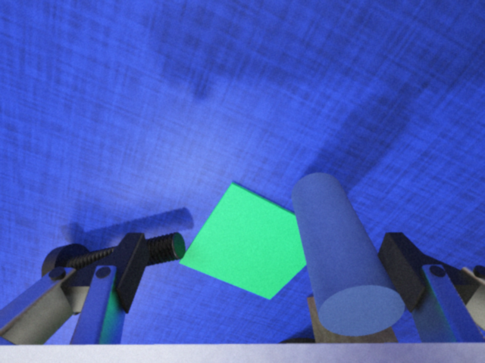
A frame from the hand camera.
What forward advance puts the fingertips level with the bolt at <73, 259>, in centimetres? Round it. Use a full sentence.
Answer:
Measured along the approach axis, the fingertips are short of the bolt at <73, 259> by 6 cm.
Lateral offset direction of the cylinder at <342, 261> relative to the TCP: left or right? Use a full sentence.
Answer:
The cylinder at <342, 261> is positioned to the gripper's right.
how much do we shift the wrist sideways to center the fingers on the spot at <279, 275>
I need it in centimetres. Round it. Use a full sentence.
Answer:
The lateral offset of the spot at <279, 275> from the gripper fingertips is 2 cm right.
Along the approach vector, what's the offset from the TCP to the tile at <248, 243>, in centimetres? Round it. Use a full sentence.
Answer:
The forward distance from the fingertips along the tool axis to the tile at <248, 243> is 7 cm.
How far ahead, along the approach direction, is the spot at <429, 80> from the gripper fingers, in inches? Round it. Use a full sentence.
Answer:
The along-axis distance from the fingertips to the spot at <429, 80> works out to 3 in.
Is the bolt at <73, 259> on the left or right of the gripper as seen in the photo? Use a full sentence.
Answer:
Measured against the claw, the bolt at <73, 259> lies left.
